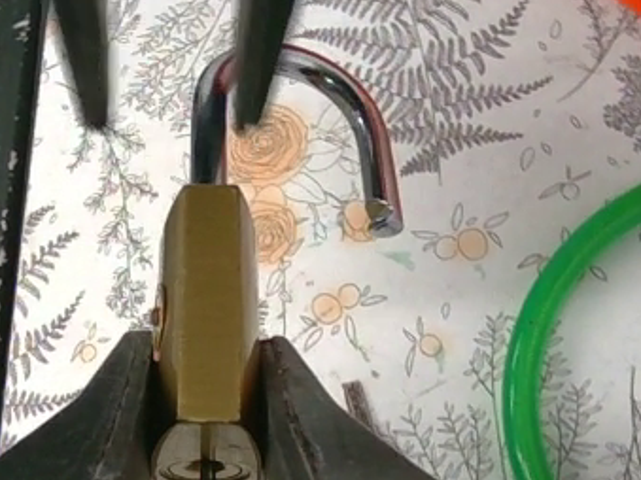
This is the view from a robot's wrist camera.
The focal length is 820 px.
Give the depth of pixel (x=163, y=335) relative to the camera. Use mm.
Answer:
120
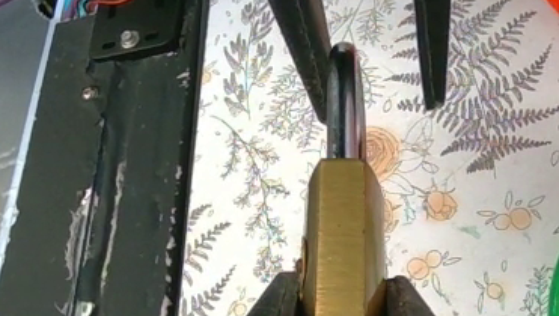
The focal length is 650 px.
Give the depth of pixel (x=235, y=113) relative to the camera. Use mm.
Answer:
439
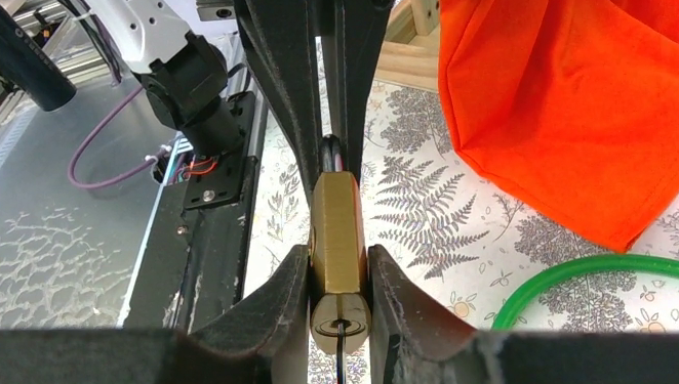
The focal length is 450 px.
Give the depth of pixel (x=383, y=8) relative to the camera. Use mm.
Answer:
129
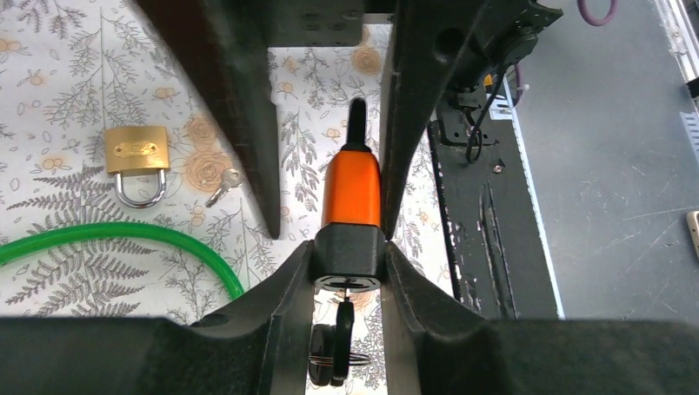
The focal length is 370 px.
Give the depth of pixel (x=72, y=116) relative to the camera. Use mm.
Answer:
325
